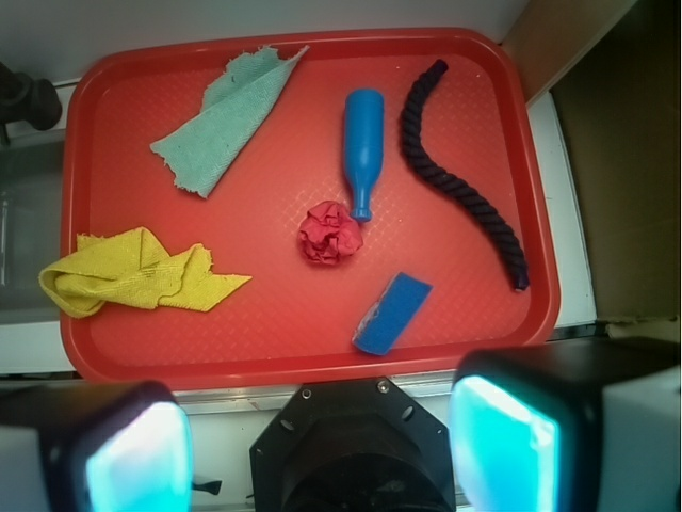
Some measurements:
[request] Give me the longest visible dimension of the blue bottle at 363,144.
[reply] 0.107 m.
[request] How far back from the lens is the blue bottle at 363,144?
[reply] 0.272 m.
[request] gripper aperture needed for the blue bottle at 363,144?
[reply] 0.030 m.
